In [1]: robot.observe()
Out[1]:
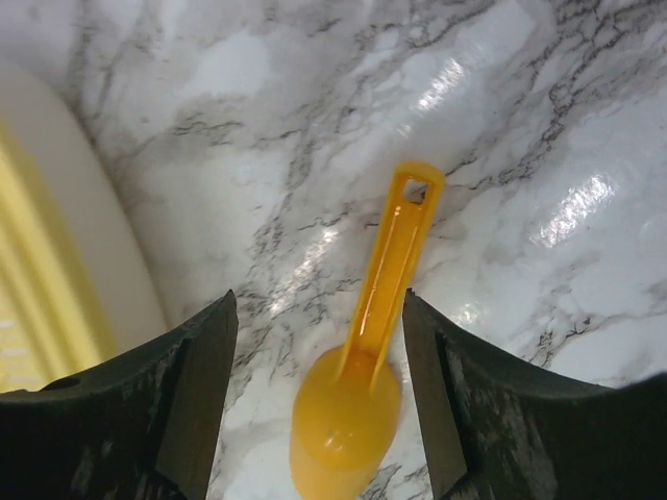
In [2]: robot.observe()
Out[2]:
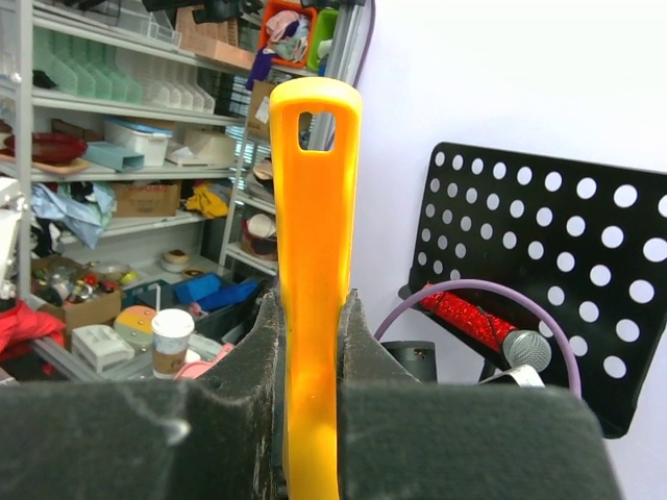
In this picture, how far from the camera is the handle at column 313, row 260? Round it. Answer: 12 cm.
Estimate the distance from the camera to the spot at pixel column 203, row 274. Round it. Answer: 279 cm.
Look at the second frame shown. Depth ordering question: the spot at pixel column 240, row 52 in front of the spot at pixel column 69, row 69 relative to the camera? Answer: No.
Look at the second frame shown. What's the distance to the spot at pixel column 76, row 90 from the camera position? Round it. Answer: 175 cm.
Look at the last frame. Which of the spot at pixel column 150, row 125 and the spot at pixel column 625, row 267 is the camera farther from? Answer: The spot at pixel column 150, row 125.
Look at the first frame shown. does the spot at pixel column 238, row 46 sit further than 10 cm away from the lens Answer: Yes.
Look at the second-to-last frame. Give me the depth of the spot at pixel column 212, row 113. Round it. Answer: 22 cm.
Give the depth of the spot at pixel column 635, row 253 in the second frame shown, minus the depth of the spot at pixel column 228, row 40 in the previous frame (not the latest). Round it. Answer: 20 cm.
